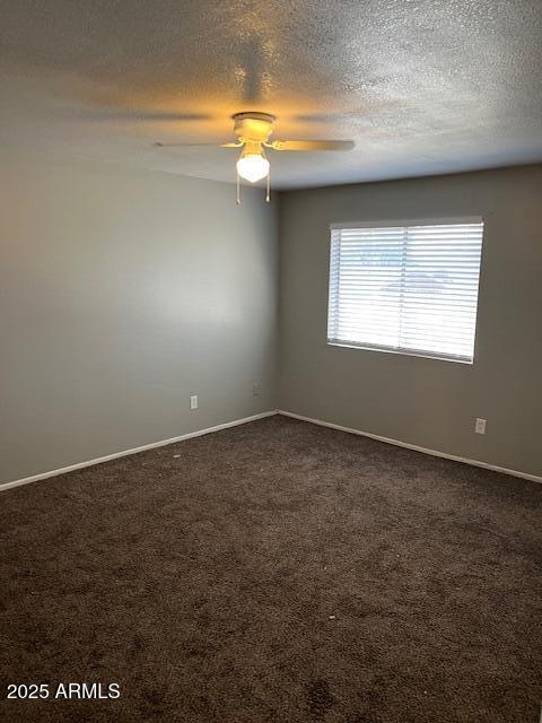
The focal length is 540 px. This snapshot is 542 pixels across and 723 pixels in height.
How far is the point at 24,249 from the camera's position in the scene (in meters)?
3.68

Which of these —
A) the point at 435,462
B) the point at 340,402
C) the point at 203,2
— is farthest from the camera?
the point at 340,402

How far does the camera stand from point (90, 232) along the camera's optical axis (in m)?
4.02

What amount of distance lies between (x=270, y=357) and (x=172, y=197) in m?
1.93

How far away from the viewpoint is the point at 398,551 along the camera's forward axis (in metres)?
3.08

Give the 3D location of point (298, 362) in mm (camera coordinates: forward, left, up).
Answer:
(5559, -285, -6)

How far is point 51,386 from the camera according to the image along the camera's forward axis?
12.9ft

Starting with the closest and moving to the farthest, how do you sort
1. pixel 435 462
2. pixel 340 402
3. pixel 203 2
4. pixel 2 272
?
1. pixel 203 2
2. pixel 2 272
3. pixel 435 462
4. pixel 340 402

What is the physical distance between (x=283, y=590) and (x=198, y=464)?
1.77m

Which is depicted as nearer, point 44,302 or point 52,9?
point 52,9

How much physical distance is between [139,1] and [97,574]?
2.54 m

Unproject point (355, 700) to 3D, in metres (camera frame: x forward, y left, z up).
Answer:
(2.05, -0.32, -1.29)

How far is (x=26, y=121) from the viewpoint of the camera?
279 centimetres

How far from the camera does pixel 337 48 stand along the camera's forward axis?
1.74 meters

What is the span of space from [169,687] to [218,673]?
0.64 feet

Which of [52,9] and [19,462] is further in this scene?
[19,462]

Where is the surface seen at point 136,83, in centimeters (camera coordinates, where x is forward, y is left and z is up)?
(213, 53, 110)

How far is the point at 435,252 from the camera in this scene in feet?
14.5

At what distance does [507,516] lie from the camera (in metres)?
3.53

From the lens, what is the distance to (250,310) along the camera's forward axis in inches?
209

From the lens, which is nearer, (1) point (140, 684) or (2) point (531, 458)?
(1) point (140, 684)

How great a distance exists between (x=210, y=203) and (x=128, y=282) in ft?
3.58

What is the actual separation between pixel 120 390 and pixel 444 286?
2776 millimetres
